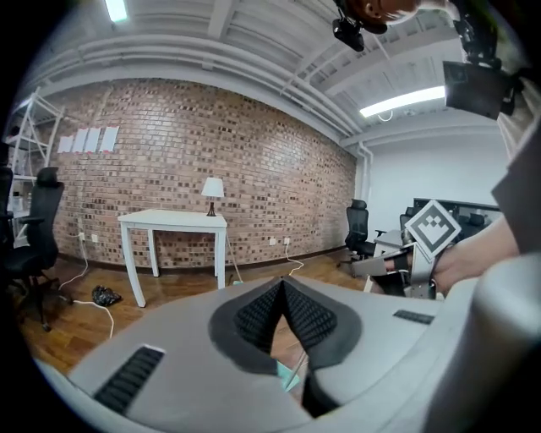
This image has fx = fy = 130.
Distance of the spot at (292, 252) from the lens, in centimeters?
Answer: About 201.4 centimeters from the camera.
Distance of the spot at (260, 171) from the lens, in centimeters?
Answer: About 158.8 centimeters from the camera.
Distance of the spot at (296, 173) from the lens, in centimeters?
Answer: About 187.7 centimeters from the camera.
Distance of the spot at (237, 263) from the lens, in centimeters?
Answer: About 156.5 centimeters from the camera.
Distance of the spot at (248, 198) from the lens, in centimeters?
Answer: About 155.2 centimeters from the camera.
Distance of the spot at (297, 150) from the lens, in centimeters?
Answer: About 183.4 centimeters from the camera.
